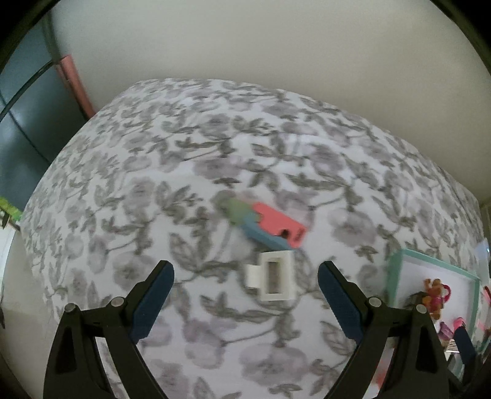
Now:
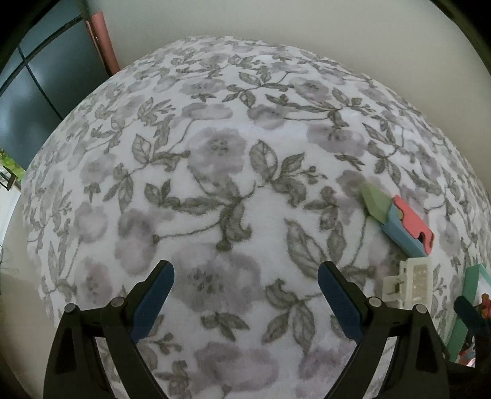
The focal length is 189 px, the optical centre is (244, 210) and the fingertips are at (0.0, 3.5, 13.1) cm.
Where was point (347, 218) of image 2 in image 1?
[215, 226]
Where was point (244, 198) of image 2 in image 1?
[149, 222]
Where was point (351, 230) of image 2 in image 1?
[217, 234]
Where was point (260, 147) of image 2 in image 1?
[162, 186]
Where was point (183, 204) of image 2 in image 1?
[119, 229]
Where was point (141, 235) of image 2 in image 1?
[100, 250]
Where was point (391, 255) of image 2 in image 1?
[256, 251]
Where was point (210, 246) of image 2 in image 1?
[131, 253]
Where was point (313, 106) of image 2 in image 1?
[209, 141]
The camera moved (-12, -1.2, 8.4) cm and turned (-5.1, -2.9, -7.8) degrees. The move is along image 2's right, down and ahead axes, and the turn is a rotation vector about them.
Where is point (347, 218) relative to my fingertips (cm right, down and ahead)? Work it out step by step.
Match in image 1: (215, 226)
Lens distortion: too large to triangulate
Estimated depth ~ 15.3 cm
Right of the camera ~ 9.3 cm
Down from the camera ~ 0.7 cm
Offset = (right, down, depth) - fingertips = (9.3, 0.7, 15.3) - (0.0, 3.5, 13.1) = (9.3, -2.8, 2.2) cm
Between the fingers? no
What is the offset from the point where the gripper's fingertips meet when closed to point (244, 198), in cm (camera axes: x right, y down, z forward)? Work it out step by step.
Match in image 1: (149, 222)
Lens distortion: too large to triangulate
Estimated depth ~ 16.3 cm
Right of the camera = (x - centre x) * depth / focal length = (244 - 244) * 16.3 / 189 = 0.0 cm
Down from the camera = (y - centre y) * depth / focal length = (198 - 210) * 16.3 / 189 = -1.0 cm
Offset = (right, down, depth) - fingertips = (0.0, -1.0, 16.3) - (0.0, 3.5, 13.1) = (0.0, -4.5, 3.2) cm
Between the fingers? no
